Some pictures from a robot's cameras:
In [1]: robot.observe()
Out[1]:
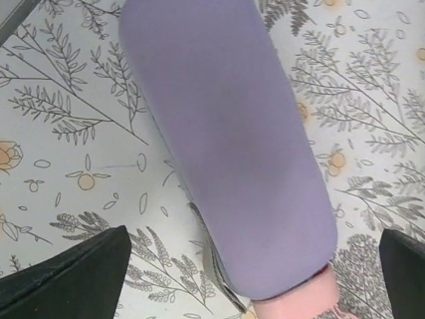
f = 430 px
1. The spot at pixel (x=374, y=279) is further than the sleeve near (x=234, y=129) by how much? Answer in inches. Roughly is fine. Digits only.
3
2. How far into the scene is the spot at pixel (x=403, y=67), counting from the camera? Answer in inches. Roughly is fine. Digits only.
11
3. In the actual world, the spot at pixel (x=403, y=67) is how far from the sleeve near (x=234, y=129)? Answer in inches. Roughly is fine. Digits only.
6
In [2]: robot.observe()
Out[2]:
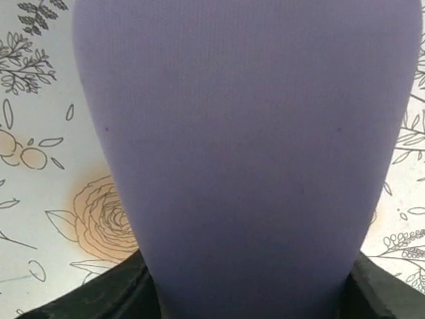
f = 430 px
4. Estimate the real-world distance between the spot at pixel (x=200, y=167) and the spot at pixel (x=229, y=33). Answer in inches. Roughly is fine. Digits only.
1
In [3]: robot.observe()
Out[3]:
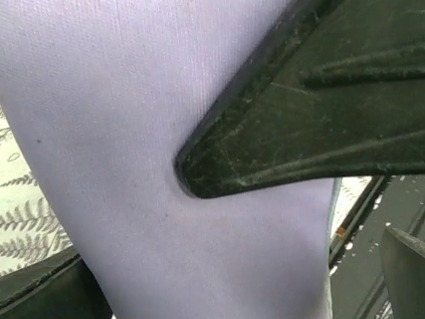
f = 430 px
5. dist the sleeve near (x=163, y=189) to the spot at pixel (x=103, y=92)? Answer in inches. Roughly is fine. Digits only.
1
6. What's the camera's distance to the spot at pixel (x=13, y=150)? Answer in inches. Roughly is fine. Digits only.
13
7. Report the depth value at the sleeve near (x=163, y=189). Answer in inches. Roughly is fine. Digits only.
4
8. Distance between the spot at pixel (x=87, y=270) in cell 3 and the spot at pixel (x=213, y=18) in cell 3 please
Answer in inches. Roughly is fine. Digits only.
3
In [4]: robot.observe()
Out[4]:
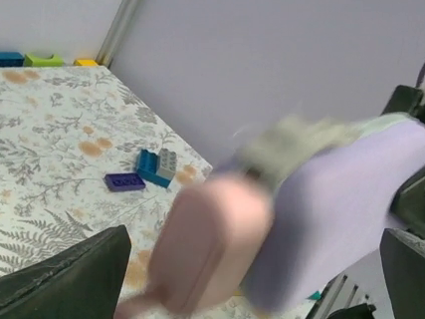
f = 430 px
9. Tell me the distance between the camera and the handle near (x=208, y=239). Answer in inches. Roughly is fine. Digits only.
5
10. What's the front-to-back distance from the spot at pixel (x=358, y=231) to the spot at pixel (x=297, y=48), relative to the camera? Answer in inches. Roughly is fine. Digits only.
25
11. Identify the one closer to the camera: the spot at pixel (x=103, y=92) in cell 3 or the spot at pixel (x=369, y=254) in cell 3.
spot at pixel (x=103, y=92) in cell 3
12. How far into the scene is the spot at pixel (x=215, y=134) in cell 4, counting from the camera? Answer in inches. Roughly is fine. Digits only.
38
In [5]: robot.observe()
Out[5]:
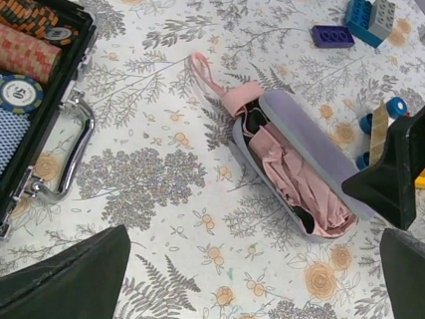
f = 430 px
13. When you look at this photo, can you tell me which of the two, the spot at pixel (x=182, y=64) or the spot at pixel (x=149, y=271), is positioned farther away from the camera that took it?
spot at pixel (x=182, y=64)
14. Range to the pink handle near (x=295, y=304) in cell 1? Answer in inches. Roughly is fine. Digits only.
9
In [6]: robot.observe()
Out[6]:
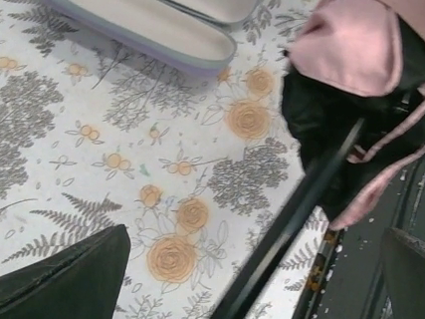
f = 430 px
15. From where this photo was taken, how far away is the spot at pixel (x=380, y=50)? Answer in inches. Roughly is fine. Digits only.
5
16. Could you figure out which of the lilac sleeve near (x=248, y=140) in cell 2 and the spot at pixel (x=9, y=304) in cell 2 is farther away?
spot at pixel (x=9, y=304) in cell 2
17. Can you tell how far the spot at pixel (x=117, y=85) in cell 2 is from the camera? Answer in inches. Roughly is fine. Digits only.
3
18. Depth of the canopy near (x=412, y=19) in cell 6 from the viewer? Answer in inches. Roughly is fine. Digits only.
5
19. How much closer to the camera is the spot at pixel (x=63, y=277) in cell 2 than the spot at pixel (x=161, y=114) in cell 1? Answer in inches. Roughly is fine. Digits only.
2
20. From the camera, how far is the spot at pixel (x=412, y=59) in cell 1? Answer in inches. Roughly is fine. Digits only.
11
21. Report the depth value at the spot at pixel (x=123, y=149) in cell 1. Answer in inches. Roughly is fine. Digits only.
10
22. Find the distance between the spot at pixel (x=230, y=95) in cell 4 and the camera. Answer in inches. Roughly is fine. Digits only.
36
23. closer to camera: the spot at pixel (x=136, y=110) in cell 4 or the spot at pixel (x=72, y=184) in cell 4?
spot at pixel (x=72, y=184) in cell 4
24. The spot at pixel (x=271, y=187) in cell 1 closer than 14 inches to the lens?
Yes
